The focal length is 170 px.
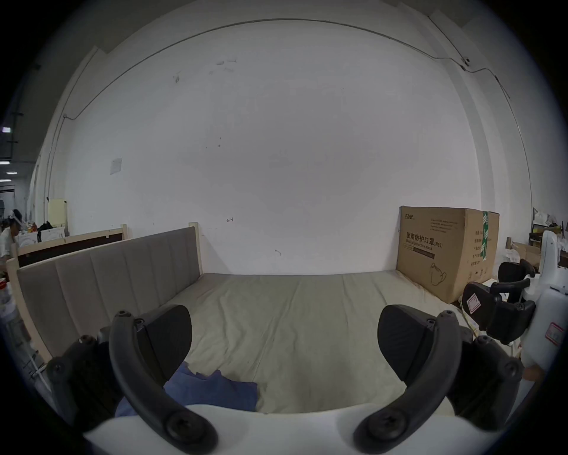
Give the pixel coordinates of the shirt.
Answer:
[211, 390]

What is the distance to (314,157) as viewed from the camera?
1.050 m

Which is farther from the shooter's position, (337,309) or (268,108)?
(268,108)

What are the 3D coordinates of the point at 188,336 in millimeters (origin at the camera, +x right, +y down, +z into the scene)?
(-54, 61, 72)

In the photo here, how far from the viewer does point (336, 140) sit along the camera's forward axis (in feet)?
3.379

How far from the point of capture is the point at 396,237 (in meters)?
1.097

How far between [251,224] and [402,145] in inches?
51.42

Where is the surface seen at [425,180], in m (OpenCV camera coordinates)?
(1.159, -0.393, 1.031)

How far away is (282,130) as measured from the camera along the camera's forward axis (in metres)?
1.033

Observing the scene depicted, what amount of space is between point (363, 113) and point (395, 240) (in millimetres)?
999

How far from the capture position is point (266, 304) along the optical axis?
0.748 meters

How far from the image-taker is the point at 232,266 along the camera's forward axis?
3.774ft

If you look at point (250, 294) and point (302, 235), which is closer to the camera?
point (250, 294)

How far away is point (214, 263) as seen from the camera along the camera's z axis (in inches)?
45.39

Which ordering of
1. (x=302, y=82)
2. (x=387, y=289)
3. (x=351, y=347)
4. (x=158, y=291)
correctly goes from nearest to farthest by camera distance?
(x=351, y=347) < (x=158, y=291) < (x=387, y=289) < (x=302, y=82)

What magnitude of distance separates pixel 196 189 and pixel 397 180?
1.485 metres

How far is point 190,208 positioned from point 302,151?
35.14 inches

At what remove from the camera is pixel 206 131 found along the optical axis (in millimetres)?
1043
